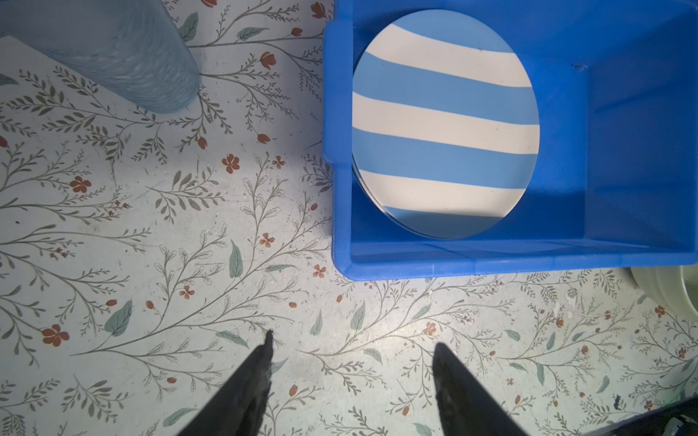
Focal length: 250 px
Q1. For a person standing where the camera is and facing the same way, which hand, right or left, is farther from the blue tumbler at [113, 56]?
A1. right

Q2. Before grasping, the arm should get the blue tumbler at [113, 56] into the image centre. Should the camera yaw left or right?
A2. left

